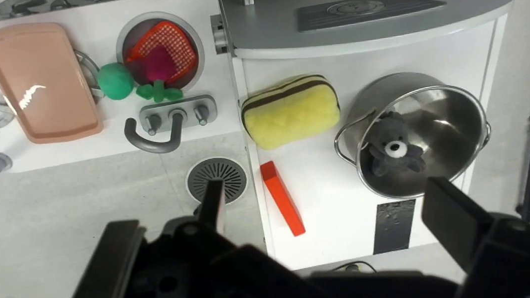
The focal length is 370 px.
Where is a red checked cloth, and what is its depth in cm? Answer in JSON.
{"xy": [175, 39], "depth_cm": 70.6}
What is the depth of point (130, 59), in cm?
70.4
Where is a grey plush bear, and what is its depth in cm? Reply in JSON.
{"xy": [394, 147], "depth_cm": 35.8}
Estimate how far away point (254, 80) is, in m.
0.34
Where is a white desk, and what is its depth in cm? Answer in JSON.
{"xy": [335, 189], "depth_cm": 42.8}
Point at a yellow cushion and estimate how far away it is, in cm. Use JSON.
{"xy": [292, 119], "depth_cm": 31.5}
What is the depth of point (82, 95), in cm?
68.3
